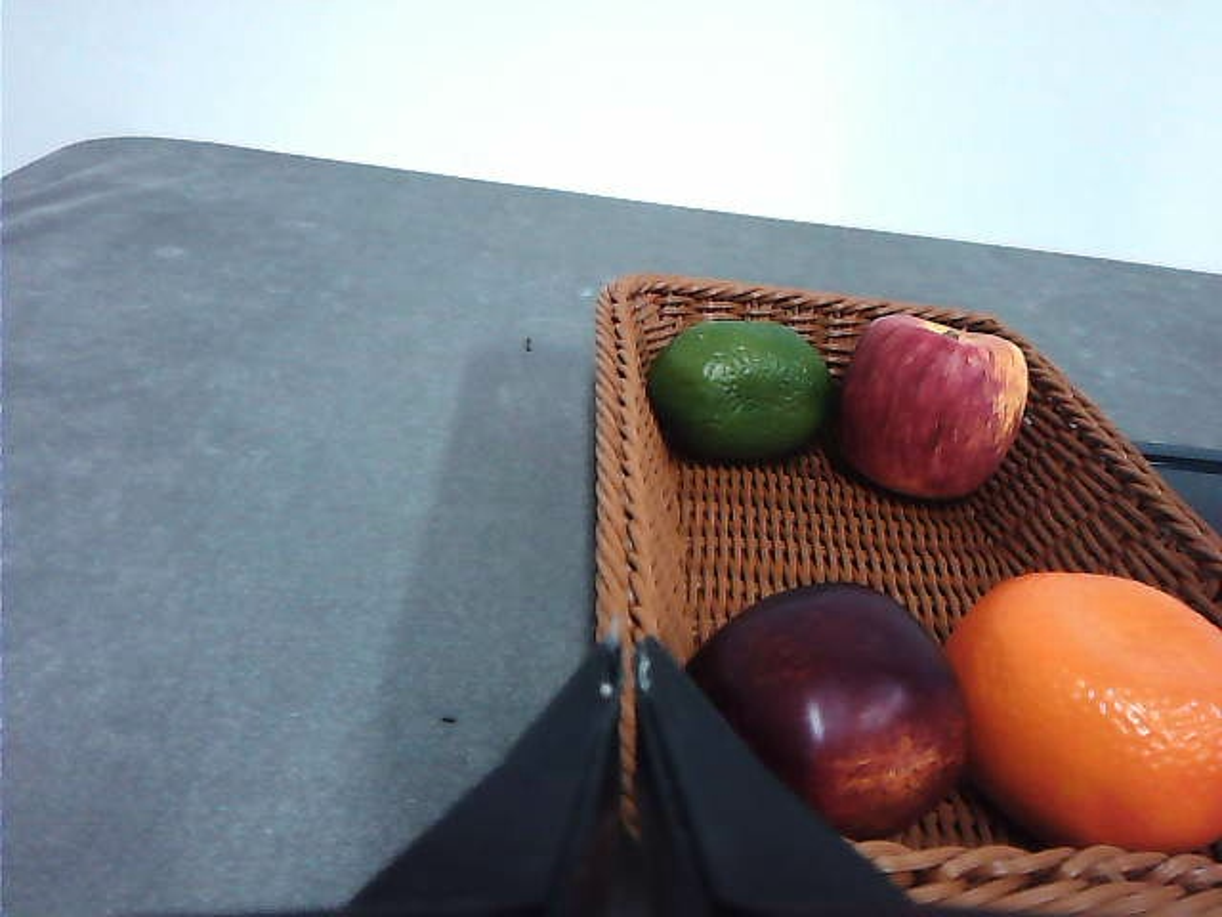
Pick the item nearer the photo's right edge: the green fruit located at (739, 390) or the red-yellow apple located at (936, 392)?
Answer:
the red-yellow apple
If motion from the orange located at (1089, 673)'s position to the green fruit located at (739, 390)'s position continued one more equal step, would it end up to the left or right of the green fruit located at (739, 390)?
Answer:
left
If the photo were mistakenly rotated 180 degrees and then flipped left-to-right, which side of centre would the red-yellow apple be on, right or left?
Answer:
right
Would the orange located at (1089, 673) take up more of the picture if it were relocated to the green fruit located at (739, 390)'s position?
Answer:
no
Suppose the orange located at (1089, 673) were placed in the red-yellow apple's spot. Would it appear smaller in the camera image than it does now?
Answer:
yes
